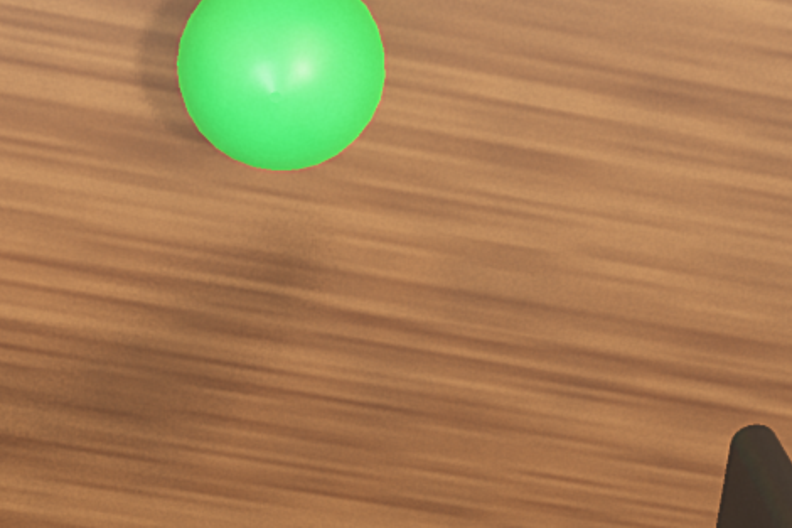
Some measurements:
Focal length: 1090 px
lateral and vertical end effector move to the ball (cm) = right 0.1; up 2.5
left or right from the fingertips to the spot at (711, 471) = right
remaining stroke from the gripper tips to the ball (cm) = 7.9
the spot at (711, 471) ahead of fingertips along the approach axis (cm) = 11.1
